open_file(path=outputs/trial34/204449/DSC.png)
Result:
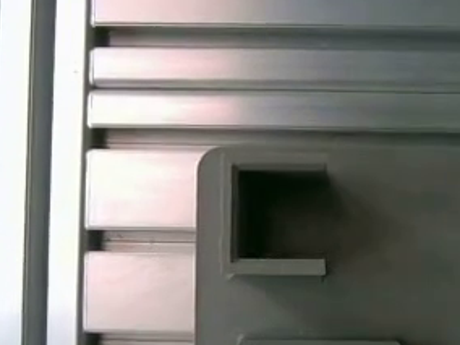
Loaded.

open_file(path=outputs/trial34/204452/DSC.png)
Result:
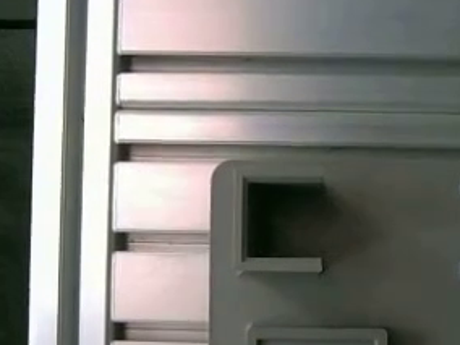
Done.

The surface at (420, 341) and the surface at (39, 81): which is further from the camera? the surface at (39, 81)
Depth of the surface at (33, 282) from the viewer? 11.5 in
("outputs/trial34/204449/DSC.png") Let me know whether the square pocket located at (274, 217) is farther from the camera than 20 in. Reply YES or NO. NO
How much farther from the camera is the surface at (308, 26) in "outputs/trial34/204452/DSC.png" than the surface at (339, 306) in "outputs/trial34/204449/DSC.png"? 2.3 in
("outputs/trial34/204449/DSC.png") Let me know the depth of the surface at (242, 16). 10.2 in
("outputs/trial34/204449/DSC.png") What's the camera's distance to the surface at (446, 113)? 9.6 in
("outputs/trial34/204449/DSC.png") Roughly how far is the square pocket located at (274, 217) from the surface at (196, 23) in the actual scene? 3.3 in
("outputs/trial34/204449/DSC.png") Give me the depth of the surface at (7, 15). 10.6 in
